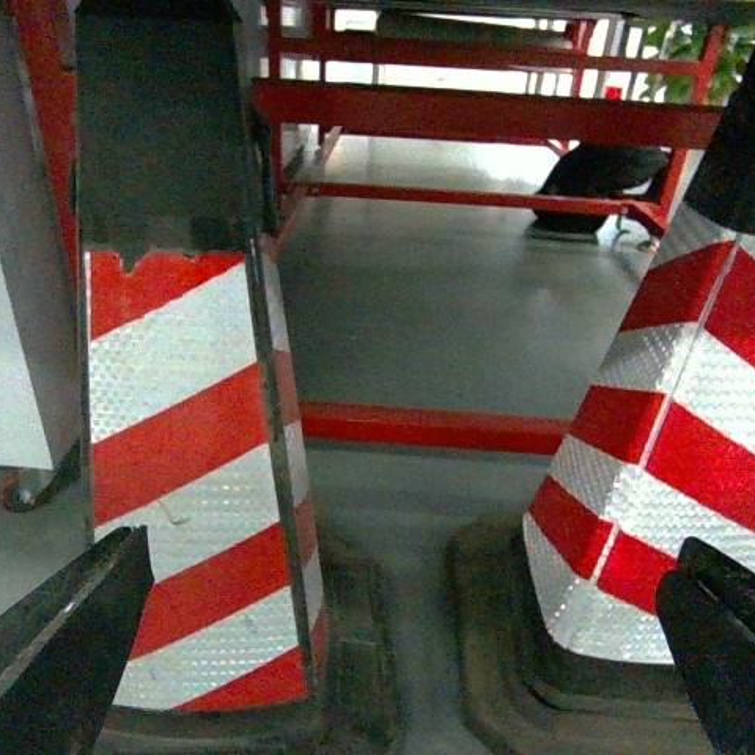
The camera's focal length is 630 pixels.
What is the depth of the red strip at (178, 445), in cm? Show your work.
True span ≈ 13.3 cm
Edges: (95, 487), (261, 404)
Span in the image = √((261 − 95)² + (487 − 404)²) = 186 px
Depth = focal length × true span / span in the image = 630 × 13.3 / 186 = 45.0 cm
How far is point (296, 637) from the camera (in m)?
0.528
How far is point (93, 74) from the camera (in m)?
0.347
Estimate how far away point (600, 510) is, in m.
0.576
